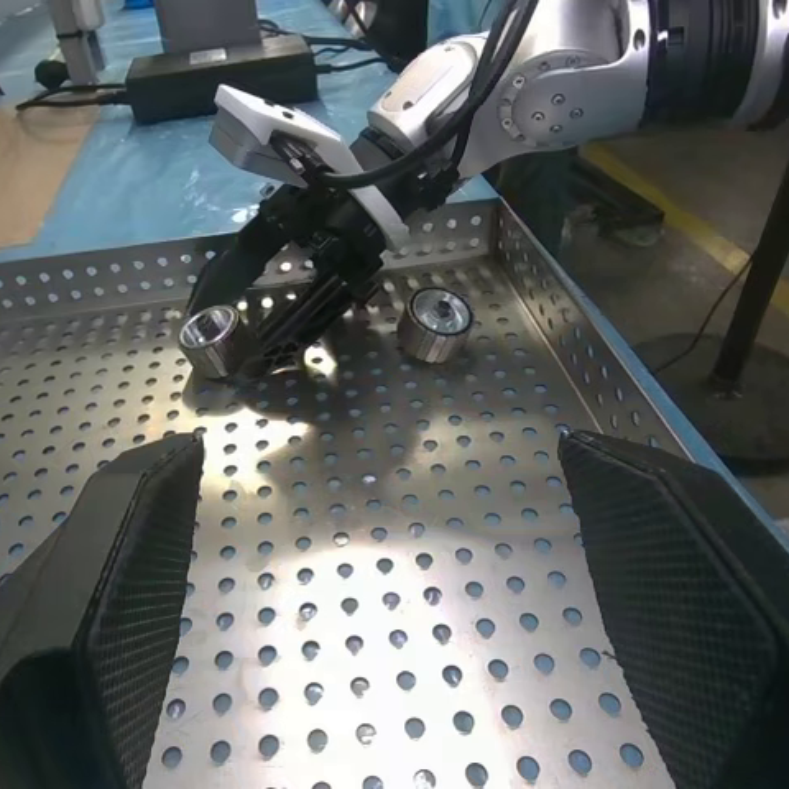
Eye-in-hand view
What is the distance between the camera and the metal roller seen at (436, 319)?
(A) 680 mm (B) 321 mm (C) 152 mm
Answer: B
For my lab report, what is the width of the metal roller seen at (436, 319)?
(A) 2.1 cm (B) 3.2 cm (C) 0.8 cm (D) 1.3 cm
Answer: B
